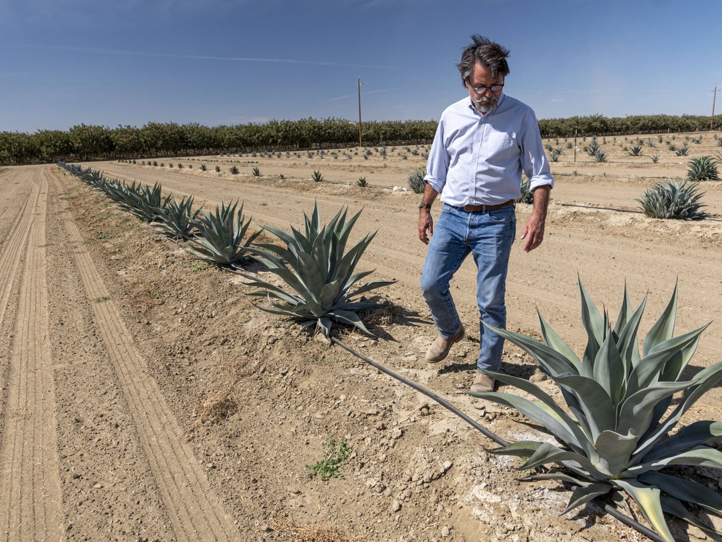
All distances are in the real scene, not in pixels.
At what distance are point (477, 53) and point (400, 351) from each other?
2.16 m

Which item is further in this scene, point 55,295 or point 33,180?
point 33,180

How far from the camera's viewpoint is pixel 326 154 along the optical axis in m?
44.0

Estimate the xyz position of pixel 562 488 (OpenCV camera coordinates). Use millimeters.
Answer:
(924, 994, 2122)

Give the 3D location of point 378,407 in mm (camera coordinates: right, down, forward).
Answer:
(109, 862, 2940)

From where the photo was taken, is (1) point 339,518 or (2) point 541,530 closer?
(2) point 541,530

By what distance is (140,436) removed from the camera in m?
3.07

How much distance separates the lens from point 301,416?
3123mm

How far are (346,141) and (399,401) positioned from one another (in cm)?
7338

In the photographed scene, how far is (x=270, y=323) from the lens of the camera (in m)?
4.27

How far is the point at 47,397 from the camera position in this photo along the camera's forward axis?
353 cm

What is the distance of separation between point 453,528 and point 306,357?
6.10ft

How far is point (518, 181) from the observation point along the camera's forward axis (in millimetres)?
2618

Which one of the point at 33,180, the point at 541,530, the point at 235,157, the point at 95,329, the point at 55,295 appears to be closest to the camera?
the point at 541,530

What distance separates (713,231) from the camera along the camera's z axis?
7.09 metres

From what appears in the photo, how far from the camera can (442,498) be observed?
2.25 metres

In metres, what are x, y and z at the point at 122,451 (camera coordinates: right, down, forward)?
(-1.51, 1.14, 2.93)

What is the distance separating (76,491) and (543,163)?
316 cm

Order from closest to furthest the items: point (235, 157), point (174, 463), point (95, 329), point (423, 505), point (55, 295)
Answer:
1. point (423, 505)
2. point (174, 463)
3. point (95, 329)
4. point (55, 295)
5. point (235, 157)

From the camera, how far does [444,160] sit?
2.85 metres

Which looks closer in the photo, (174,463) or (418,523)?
(418,523)

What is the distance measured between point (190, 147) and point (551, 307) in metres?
77.7

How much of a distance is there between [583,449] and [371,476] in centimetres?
109
